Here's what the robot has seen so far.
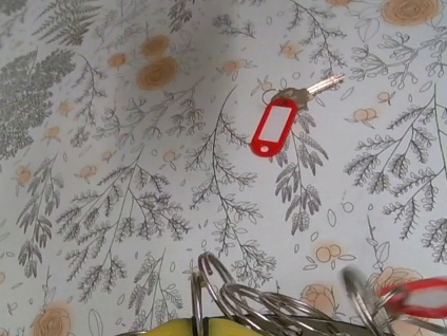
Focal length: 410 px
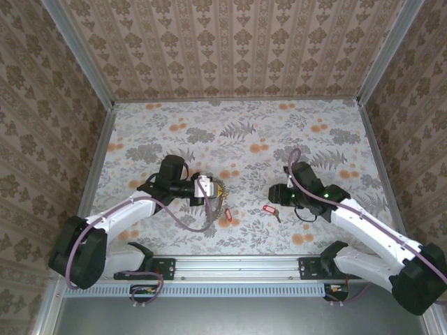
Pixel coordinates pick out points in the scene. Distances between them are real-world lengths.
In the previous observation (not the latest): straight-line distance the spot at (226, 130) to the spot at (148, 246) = 100 mm
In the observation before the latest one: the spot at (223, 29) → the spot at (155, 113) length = 102 mm
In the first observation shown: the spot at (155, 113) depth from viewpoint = 329 mm
